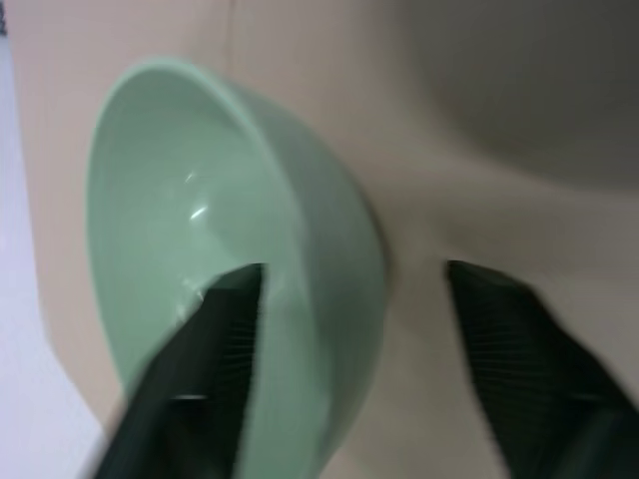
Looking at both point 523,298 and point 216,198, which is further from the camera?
point 216,198

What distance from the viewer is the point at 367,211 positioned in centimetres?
13.1

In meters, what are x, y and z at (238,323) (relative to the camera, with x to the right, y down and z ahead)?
(-0.016, 0.016, 0.075)

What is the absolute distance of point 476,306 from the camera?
0.086 m

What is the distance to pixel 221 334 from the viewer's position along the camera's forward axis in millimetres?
69

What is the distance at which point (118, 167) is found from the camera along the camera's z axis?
158 mm

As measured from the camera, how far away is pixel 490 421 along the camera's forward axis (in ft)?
0.260

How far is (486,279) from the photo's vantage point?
8.3cm

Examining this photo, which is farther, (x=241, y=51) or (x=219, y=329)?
(x=241, y=51)

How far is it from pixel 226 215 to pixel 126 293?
0.194 feet

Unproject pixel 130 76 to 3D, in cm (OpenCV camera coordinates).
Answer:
(-5.5, -4.8, 11.2)

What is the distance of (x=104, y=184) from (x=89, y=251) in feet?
0.105

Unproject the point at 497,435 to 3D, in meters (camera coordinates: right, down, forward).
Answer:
(0.035, 0.039, 0.077)

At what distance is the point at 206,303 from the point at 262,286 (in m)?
0.018

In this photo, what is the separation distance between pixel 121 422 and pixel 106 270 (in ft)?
0.429

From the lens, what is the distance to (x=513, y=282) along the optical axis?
0.261 ft

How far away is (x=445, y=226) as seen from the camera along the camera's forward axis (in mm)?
113

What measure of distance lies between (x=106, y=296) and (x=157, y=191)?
0.175 feet

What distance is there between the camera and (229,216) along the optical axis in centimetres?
17.8
